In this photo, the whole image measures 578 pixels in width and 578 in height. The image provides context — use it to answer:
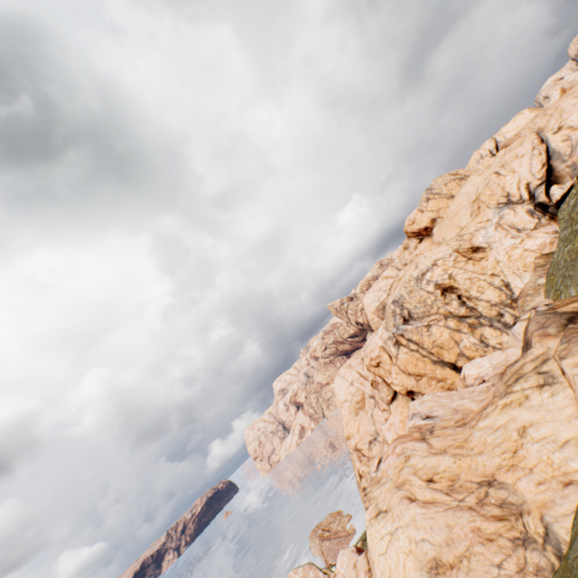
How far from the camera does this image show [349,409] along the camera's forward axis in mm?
63656

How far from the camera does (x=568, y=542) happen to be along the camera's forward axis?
32.7ft

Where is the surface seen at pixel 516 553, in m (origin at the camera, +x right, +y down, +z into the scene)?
(8.64, 10.05, 10.99)

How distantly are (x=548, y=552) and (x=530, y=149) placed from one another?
3813 cm

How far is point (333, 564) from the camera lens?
44.1 m

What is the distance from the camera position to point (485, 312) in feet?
107

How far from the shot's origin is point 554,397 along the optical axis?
1471cm

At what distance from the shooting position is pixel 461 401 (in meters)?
21.8

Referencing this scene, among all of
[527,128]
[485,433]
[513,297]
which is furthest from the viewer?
[527,128]

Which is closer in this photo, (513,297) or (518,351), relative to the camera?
(518,351)

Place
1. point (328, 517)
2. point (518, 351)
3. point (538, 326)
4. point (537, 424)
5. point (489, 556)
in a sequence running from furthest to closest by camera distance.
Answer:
point (328, 517)
point (518, 351)
point (538, 326)
point (537, 424)
point (489, 556)

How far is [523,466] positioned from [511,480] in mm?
852

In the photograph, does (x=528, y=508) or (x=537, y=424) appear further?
(x=537, y=424)

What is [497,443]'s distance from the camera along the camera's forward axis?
49.9 feet

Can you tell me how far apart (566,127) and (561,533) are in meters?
38.1

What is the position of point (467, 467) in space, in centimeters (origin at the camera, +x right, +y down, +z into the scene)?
(930, 930, 1507)

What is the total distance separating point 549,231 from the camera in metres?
30.6

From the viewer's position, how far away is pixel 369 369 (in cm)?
4556

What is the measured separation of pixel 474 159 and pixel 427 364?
4960cm

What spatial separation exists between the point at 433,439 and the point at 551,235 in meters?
26.6

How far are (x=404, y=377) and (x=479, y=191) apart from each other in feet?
87.7

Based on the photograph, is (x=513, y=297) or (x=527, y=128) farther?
(x=527, y=128)

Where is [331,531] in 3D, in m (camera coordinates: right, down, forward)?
(7.65, 43.26, 51.56)
